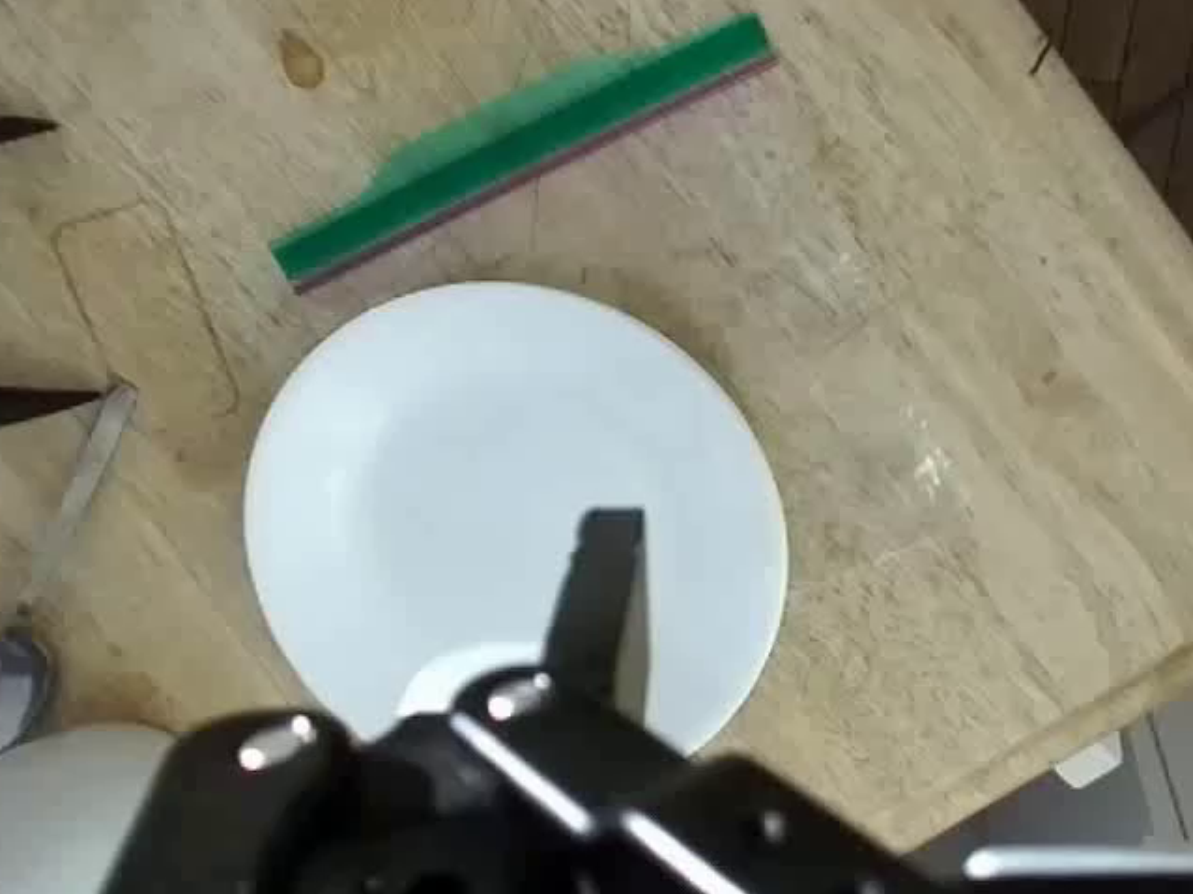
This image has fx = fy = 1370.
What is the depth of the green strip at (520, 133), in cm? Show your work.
True size ~ 16.7 cm
Edges: (273, 255), (756, 17)
Apparent size = sqrt((756 - 273)**2 + (255 - 17)**2) = 538 px
Distance from the camera = focal length * true size / apparent size = 1370 * 16.7 / 538 = 42.5 cm
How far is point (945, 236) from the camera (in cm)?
39.8
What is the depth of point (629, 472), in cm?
42.5
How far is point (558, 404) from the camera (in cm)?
42.1
